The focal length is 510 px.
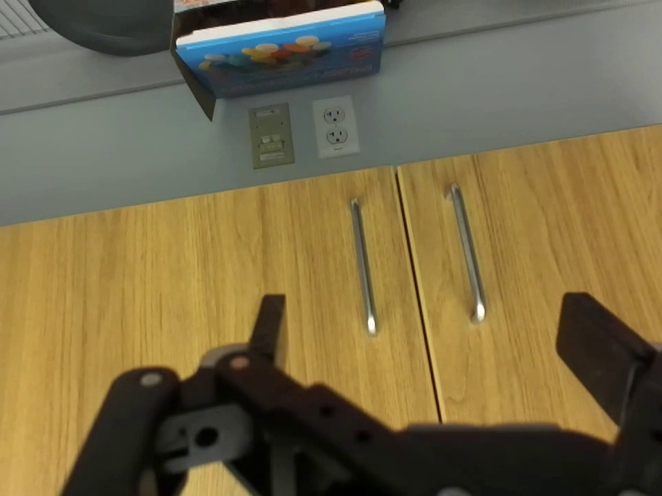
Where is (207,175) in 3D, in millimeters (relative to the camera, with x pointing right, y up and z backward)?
(-206, 121, -838)

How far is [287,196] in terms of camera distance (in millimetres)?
432

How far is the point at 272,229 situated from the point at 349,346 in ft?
0.38

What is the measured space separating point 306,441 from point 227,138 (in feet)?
2.67

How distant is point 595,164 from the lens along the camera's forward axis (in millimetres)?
413

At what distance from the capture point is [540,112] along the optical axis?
31.96 inches

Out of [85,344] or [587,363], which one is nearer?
[587,363]

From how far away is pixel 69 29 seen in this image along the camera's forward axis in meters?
0.85

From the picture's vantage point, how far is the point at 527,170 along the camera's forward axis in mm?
417

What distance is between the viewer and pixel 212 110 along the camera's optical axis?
2.806ft

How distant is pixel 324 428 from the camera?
0.09 metres

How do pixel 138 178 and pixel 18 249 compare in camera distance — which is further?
pixel 138 178

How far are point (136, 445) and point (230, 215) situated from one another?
0.35 meters

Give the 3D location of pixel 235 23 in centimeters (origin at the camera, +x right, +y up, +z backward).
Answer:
(-12.5, 29.4, -66.0)

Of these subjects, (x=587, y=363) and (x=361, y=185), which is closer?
(x=587, y=363)

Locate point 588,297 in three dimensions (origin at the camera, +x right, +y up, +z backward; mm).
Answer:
(75, -15, -149)

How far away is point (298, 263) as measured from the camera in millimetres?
413

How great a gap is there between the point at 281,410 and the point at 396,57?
85.9 cm

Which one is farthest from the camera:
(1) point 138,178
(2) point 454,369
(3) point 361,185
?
(1) point 138,178

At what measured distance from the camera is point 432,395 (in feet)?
1.22

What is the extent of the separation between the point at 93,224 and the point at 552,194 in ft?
1.27

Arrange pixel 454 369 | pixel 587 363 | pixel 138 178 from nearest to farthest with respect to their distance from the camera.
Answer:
1. pixel 587 363
2. pixel 454 369
3. pixel 138 178

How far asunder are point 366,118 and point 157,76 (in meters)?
0.38
